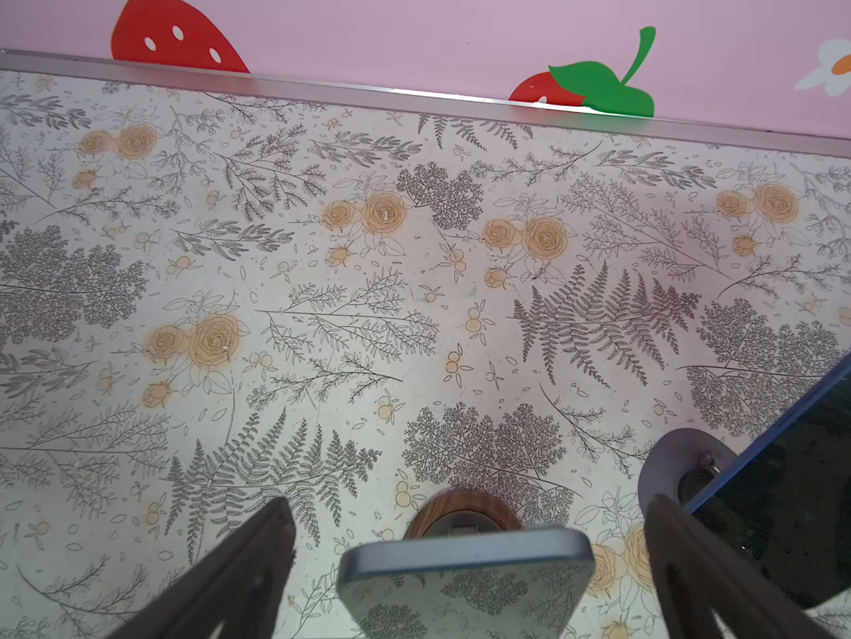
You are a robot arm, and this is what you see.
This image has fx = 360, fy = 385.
### How far sideways must you move the gripper to be aligned with the phone at 495,588 (cm)?
Estimate: 0.8 centimetres right.

